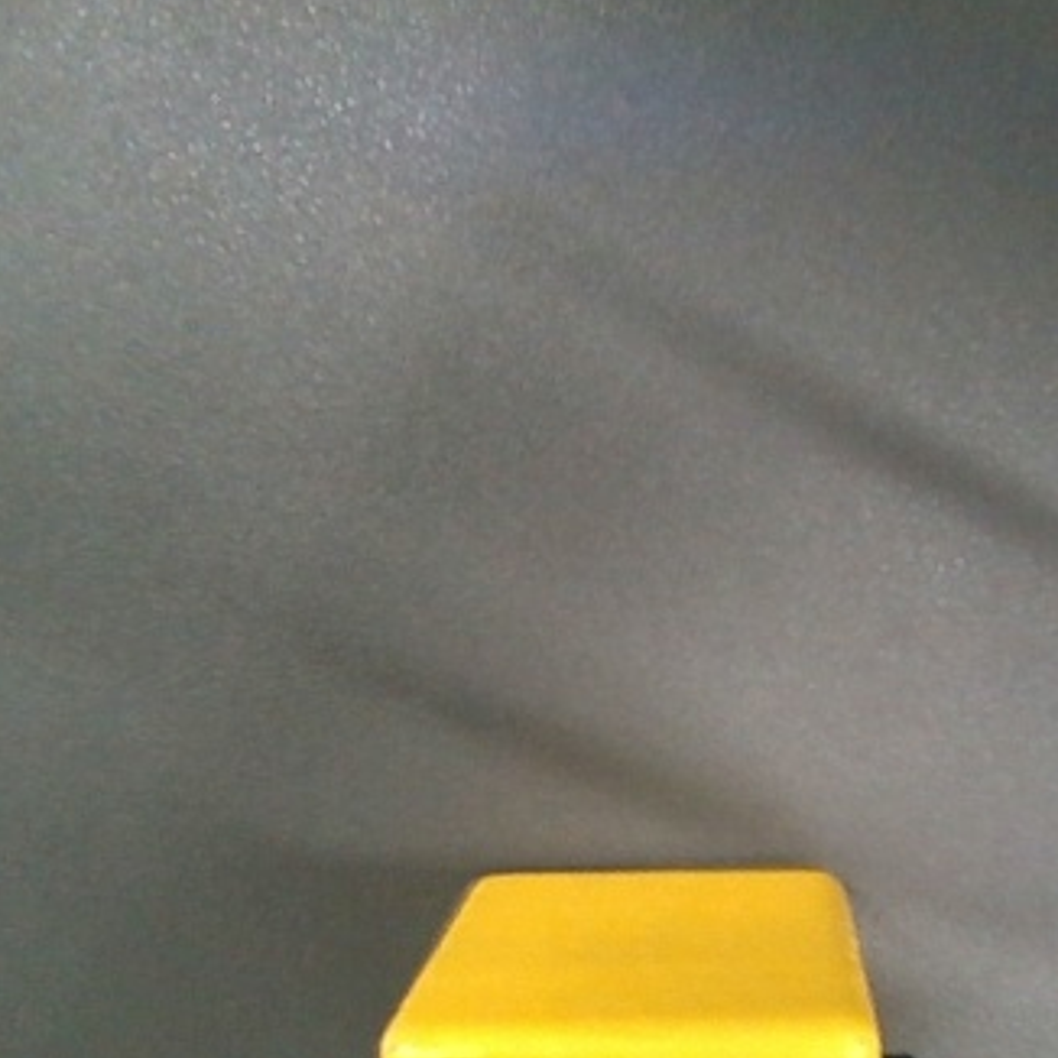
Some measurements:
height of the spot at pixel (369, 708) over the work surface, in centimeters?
0.0 cm
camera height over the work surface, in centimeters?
16.5 cm
